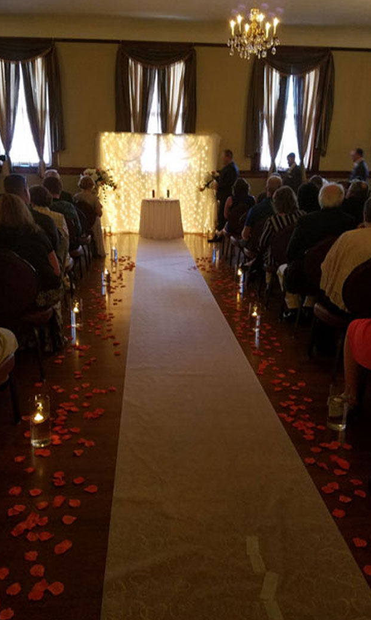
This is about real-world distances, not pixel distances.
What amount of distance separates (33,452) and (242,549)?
130 centimetres

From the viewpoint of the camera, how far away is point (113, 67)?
10579 mm

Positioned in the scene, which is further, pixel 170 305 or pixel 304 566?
pixel 170 305

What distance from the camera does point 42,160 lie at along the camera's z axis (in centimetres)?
1077

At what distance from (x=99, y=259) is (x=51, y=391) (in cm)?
514

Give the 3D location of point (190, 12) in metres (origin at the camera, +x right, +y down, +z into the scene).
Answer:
(0.09, -5.71, 9.74)

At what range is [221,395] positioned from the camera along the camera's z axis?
3.49 meters

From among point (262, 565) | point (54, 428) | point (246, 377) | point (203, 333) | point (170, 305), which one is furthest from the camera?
point (170, 305)

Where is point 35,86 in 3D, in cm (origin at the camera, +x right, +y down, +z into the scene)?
(-309, -460, 1039)

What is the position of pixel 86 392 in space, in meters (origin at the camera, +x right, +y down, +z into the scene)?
(-0.70, 0.58, 3.54)

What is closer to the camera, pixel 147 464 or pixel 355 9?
pixel 147 464

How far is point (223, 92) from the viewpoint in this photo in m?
10.9

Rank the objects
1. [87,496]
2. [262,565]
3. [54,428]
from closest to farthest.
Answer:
[262,565]
[87,496]
[54,428]

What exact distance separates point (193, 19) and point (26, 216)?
846cm

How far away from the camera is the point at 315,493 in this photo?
248 cm

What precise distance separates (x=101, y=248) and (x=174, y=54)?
15.7 feet

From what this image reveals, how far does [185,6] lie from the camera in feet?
30.7

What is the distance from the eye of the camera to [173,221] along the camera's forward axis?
10366 mm

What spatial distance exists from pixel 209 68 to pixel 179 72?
25.7 inches

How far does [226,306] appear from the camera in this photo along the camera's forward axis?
5684 mm

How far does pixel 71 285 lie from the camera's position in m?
5.88

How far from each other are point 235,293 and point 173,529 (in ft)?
13.9

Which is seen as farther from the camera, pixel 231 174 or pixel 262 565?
pixel 231 174
